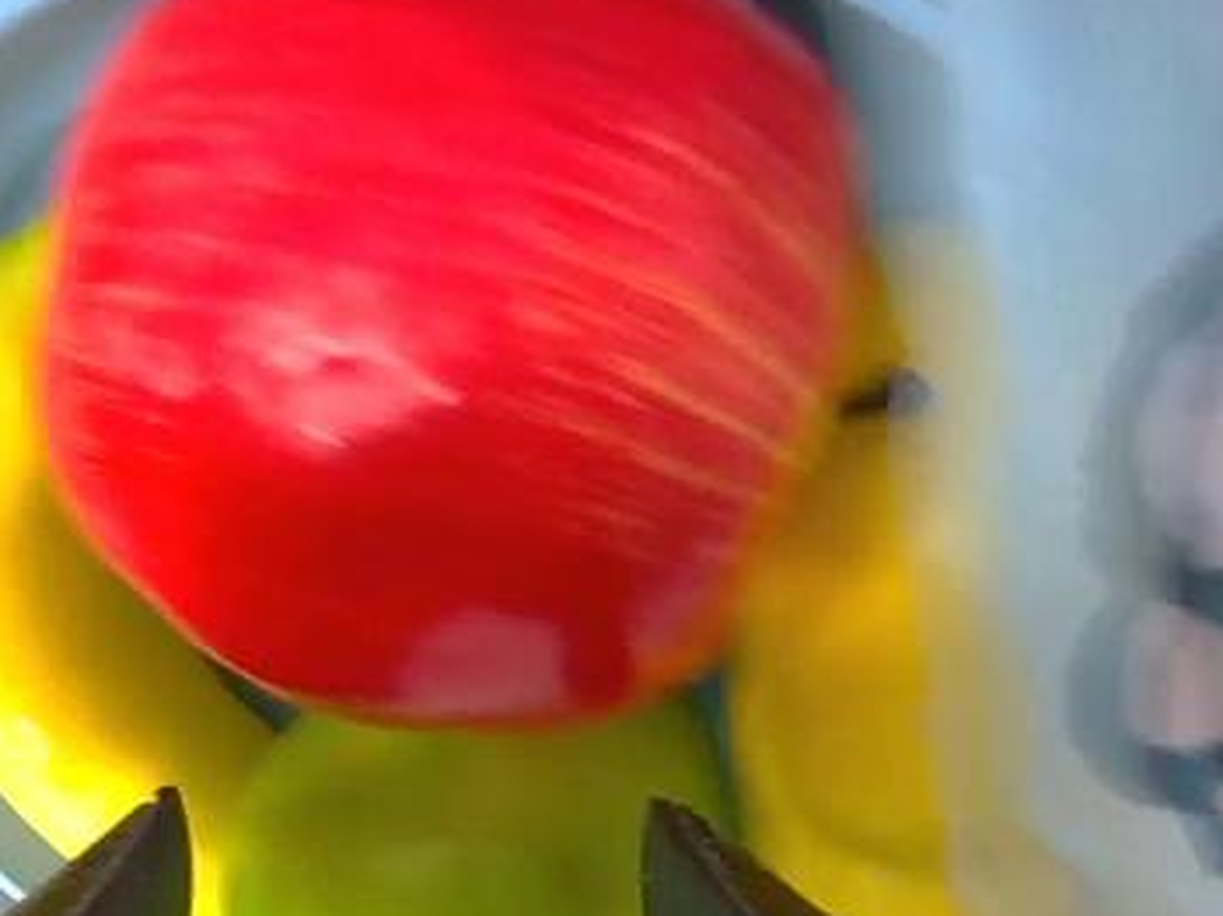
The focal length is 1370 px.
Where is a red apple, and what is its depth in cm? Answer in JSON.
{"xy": [442, 298], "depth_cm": 10.1}
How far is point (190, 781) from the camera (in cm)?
18.9
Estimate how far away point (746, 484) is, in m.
0.110
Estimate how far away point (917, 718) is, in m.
0.152
